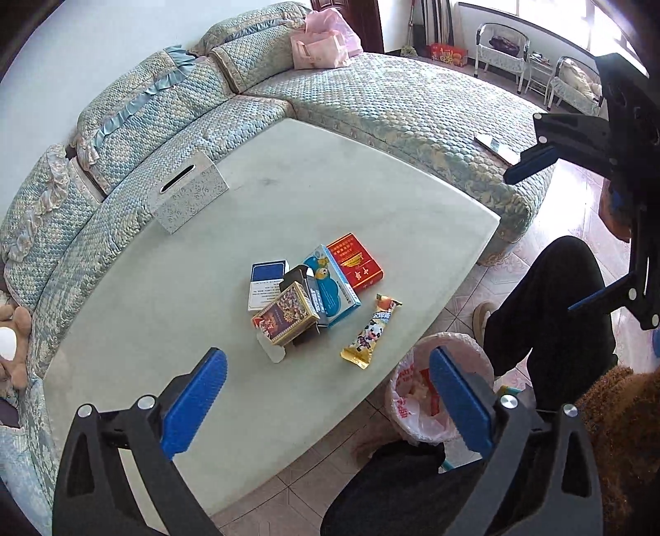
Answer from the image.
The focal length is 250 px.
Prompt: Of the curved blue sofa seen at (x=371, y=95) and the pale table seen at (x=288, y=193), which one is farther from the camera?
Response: The curved blue sofa, by depth.

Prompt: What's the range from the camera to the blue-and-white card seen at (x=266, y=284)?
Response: Around 39.8 centimetres.

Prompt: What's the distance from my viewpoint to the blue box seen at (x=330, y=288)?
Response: It's about 35.9 centimetres away.

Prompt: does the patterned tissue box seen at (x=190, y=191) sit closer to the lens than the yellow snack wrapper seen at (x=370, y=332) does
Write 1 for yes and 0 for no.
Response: 0

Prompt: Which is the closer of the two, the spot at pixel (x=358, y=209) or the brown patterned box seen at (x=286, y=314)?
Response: The brown patterned box seen at (x=286, y=314) is nearer.

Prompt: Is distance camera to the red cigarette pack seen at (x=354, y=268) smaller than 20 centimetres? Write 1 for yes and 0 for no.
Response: 0

